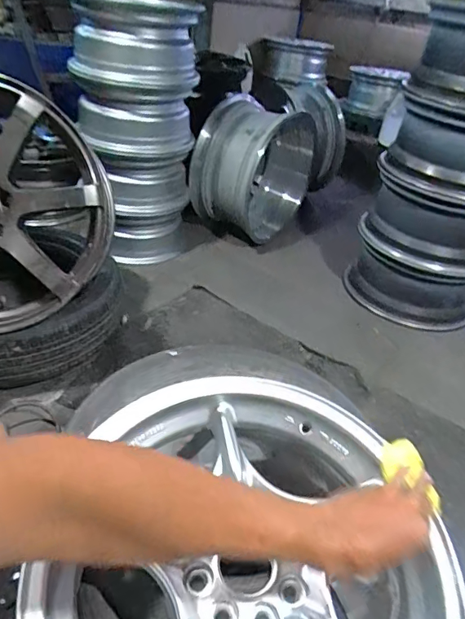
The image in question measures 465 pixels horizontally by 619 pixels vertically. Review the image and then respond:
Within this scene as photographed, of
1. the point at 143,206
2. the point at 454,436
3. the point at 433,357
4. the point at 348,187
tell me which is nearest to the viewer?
the point at 454,436

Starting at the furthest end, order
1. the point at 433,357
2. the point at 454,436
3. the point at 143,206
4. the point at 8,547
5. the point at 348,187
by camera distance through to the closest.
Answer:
the point at 348,187, the point at 143,206, the point at 433,357, the point at 454,436, the point at 8,547

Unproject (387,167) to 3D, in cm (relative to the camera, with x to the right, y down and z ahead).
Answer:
(45.7, -41.9, 137.1)

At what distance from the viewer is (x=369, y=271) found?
1464mm

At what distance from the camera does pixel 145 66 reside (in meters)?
1.143

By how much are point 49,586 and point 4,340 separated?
62.2cm

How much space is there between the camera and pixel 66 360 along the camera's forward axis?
1.044 m

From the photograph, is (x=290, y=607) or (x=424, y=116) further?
(x=424, y=116)

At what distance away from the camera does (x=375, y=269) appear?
4.789 ft

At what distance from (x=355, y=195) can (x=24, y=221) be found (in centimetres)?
136.9

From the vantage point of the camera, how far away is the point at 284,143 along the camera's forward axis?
1679 mm

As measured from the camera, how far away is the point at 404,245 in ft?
4.570

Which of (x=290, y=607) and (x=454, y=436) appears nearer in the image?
(x=290, y=607)

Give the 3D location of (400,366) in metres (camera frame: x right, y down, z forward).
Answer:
(0.407, 0.137, 1.125)

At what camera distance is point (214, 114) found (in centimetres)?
161.6

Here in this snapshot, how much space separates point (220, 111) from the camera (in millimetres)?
1584

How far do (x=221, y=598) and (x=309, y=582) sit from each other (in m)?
0.088

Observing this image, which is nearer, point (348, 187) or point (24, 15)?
point (348, 187)

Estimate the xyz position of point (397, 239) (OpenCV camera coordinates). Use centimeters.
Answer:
(49.8, -21.3, 140.5)

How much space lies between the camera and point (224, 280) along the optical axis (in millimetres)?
1454

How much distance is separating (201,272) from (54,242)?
443mm

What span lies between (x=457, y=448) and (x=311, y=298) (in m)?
0.581

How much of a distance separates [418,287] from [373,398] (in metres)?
0.449
